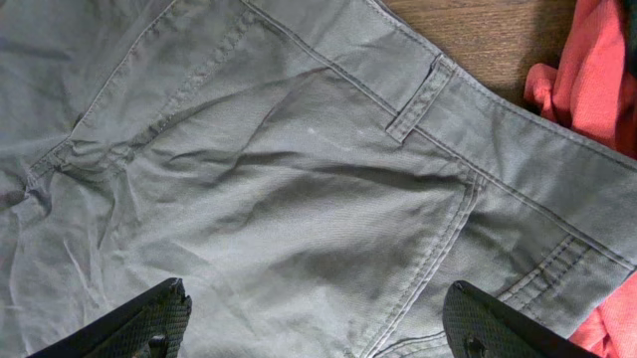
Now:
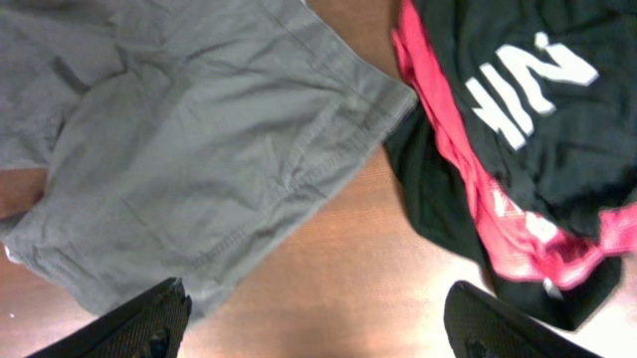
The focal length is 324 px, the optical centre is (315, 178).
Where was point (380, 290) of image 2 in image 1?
out of view
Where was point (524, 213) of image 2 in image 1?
out of view
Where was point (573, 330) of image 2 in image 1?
out of view
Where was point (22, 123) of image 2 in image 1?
out of view
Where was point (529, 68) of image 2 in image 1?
out of view
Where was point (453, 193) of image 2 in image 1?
out of view
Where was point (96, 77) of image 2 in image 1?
out of view
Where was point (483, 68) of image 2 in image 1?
out of view
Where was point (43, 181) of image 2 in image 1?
out of view
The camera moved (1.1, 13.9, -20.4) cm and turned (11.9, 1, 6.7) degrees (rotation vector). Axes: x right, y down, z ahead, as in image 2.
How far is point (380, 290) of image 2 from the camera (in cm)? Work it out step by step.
Same point in image 1: out of view, so can't triangulate
Estimated depth ≈ 40.2 cm
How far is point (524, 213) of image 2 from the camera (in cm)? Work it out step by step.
Same point in image 1: out of view, so can't triangulate
Estimated depth ≈ 34.7 cm
